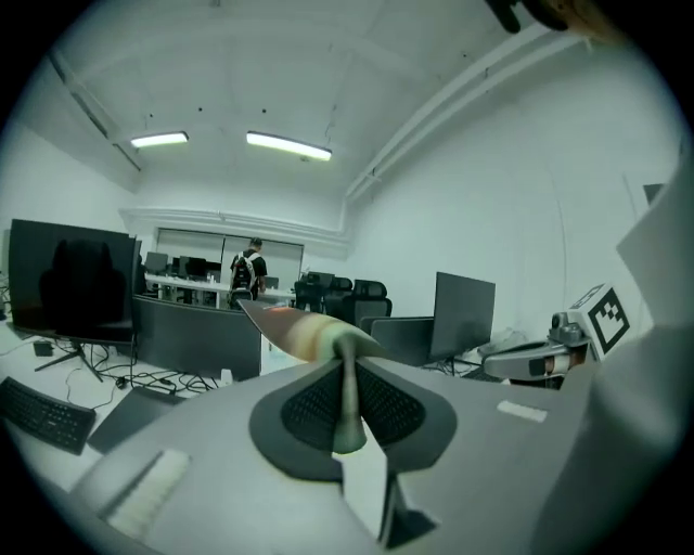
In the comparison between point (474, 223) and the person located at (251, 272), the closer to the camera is point (474, 223).
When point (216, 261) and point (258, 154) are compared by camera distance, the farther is point (216, 261).
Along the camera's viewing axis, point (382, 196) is 2.67 m out.
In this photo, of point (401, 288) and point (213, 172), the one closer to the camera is point (401, 288).
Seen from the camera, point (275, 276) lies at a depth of 3.46 m.
